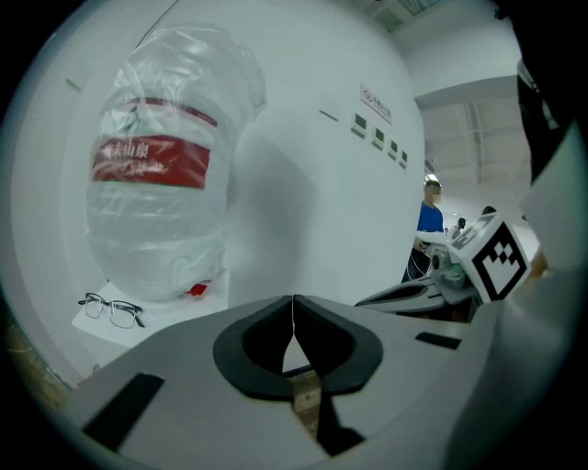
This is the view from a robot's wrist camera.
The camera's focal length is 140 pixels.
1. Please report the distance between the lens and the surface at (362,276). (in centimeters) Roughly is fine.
around 64 cm
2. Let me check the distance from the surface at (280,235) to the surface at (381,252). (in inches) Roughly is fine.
around 23 in
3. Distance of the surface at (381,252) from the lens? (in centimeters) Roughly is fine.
around 66 cm
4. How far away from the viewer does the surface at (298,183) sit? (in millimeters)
around 411 mm
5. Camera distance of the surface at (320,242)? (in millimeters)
around 488 mm
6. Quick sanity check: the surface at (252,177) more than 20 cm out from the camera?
yes
